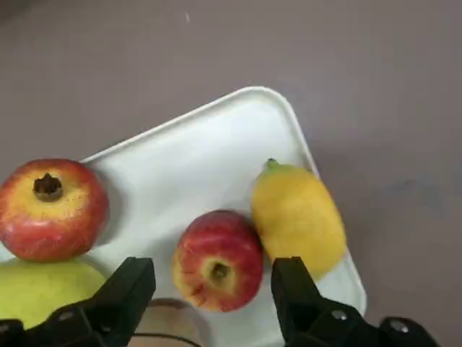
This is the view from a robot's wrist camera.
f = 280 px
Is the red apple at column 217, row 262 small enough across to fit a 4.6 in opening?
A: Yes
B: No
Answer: A
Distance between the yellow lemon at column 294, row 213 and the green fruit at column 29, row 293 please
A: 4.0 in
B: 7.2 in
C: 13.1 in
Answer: B
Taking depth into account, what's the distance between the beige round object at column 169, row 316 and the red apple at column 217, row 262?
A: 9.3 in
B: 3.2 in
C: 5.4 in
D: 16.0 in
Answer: B
